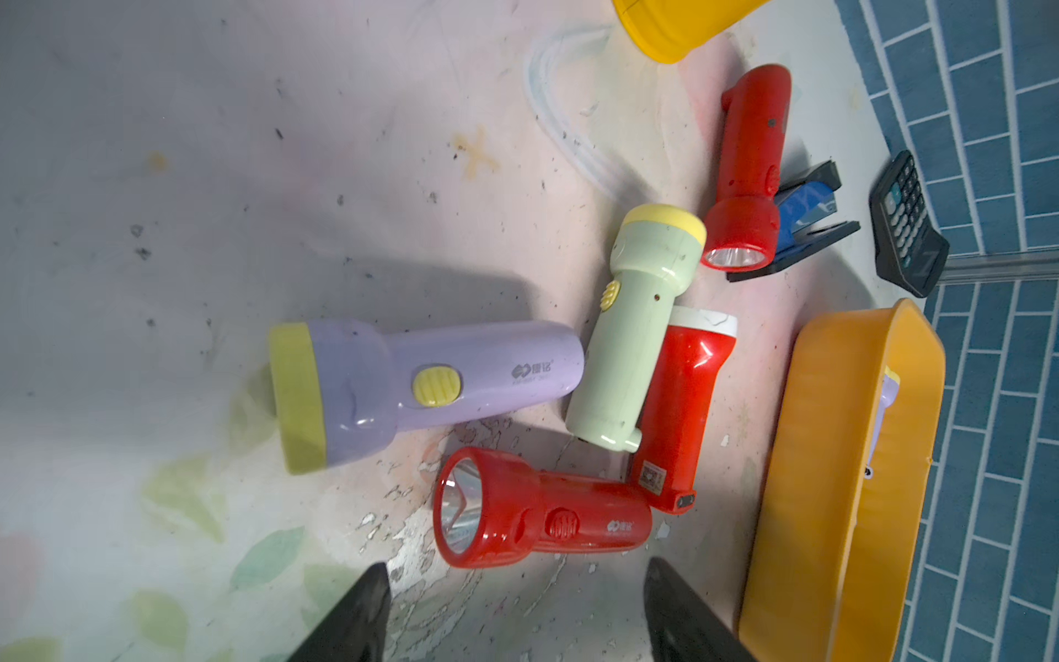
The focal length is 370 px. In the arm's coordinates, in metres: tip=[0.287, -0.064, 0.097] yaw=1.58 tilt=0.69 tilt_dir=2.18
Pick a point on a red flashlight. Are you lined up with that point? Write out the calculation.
Red flashlight: at (509, 511)
Going straight down, the gripper lands at: (409, 458)
Gap right in the picture ~ 0.024 m
Gap up in the picture ~ -0.011 m
Picture right, in the arm's axes = (cos(yaw), sin(yaw)) = (cos(1.58), sin(1.58)) = (-0.009, 1.000)
Picture up, in the arm's axes = (-sin(yaw), cos(yaw)) = (-1.000, -0.009)
Move = gap right * picture right + gap up * picture up = 0.024 * (-0.009, 1.000) + (-0.011) * (-1.000, -0.009) = (0.011, 0.024) m
Goal = tip + move = (0.287, -0.064) + (0.011, 0.024) = (0.298, -0.040) m
Distance to move = sqrt(0.011**2 + 0.024**2) = 0.026 m
Lined up (within 0.02 m)? 0.026 >= 0.02, so no
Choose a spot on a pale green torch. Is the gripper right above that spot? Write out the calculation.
Pale green torch: at (659, 242)
Going straight down, the gripper lands at: (409, 458)
Gap right in the picture ~ 0.118 m
Gap up in the picture ~ 0.094 m
Picture right, in the arm's axes = (cos(yaw), sin(yaw)) = (cos(1.58), sin(1.58)) = (-0.009, 1.000)
Picture up, in the arm's axes = (-sin(yaw), cos(yaw)) = (-1.000, -0.009)
Move = gap right * picture right + gap up * picture up = 0.118 * (-0.009, 1.000) + 0.094 * (-1.000, -0.009) = (-0.095, 0.117) m
Goal = tip + move = (0.287, -0.064) + (-0.095, 0.117) = (0.192, 0.053) m
Distance to move = sqrt((-0.095)**2 + 0.117**2) = 0.151 m
Lined up (within 0.02 m)? 0.151 >= 0.02, so no
